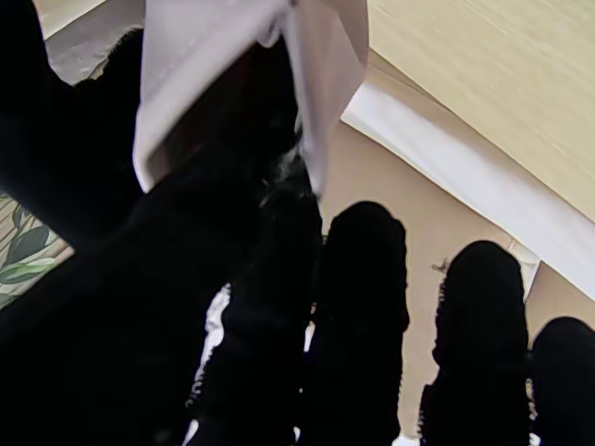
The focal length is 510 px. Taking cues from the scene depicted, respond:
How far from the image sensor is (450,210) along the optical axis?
0.505m

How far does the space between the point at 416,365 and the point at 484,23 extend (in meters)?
0.290

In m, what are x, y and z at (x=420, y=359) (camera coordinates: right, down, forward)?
(0.111, 0.123, 0.443)

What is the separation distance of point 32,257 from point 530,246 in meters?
0.521

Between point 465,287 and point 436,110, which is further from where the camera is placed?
point 436,110

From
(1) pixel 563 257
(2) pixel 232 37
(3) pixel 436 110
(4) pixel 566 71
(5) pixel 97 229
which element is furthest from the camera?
(3) pixel 436 110

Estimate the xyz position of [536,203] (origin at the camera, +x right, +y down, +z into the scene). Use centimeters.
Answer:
(23.7, -2.0, 48.9)

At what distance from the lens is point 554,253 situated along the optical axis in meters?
0.466

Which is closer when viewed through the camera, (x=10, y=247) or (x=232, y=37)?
(x=232, y=37)

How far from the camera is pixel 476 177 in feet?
1.692

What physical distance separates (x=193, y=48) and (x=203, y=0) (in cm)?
1.0

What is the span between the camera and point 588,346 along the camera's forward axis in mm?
108

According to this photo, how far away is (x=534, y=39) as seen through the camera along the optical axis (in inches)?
14.38

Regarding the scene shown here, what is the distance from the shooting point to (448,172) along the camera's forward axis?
526mm

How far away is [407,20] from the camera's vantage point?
49.2 centimetres

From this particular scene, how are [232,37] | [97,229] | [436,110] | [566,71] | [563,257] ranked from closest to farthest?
[232,37]
[97,229]
[566,71]
[563,257]
[436,110]

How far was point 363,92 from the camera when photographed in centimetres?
58.1

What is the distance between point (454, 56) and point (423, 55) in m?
0.055

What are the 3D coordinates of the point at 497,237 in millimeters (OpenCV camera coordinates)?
(197, 14, 486)

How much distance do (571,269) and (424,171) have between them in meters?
0.175

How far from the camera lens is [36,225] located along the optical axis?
58.8 centimetres

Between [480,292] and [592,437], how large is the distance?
0.038 meters

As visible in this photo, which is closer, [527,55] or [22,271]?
[527,55]
